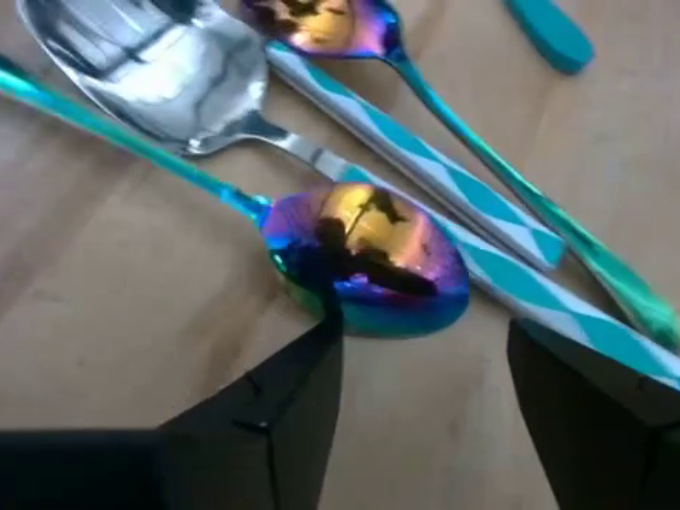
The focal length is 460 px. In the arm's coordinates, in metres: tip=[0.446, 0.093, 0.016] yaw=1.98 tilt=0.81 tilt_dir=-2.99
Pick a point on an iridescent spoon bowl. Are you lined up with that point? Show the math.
Iridescent spoon bowl: pixel (366, 267)
Going straight down, the gripper lands at: (424, 334)
Error right in the picture: about -0.018 m
Error up in the picture: about 0.010 m
Picture right, in the arm's axes = (cos(yaw), sin(yaw)) = (cos(1.98), sin(1.98)) = (-0.398, 0.917)
Picture up, in the arm's axes = (-sin(yaw), cos(yaw)) = (-0.917, -0.398)
Move = error right * picture right + error up * picture up = -0.018 * (-0.398, 0.917) + 0.010 * (-0.917, -0.398) = (-0.002, -0.020) m
Target = tip + move = (0.446, 0.093) + (-0.002, -0.020) = (0.444, 0.073) m
Length of the move = sqrt((-0.002)^2 + (-0.020)^2) = 0.02010 m
Lined up (within 0.02 m)? 0.02010 >= 0.02, so no
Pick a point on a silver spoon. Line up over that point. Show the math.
Silver spoon: pixel (166, 71)
Going straight down, the gripper lands at: (424, 334)
Error right in the picture: about -0.068 m
Error up in the picture: about 0.061 m
Picture right, in the arm's axes = (cos(yaw), sin(yaw)) = (cos(1.98), sin(1.98)) = (-0.398, 0.917)
Picture up, in the arm's axes = (-sin(yaw), cos(yaw)) = (-0.917, -0.398)
Move = error right * picture right + error up * picture up = -0.068 * (-0.398, 0.917) + 0.061 * (-0.917, -0.398) = (-0.029, -0.087) m
Target = tip + move = (0.446, 0.093) + (-0.029, -0.087) = (0.417, 0.006) m
Length of the move = sqrt((-0.029)^2 + (-0.087)^2) = 0.092 m
Lined up before the move (within 0.02 m)? 0.092 >= 0.02, so no
